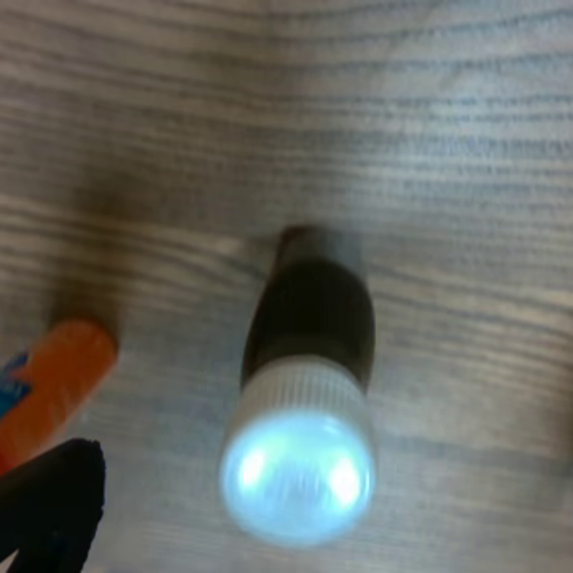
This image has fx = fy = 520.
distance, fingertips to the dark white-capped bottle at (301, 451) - 1.2 cm
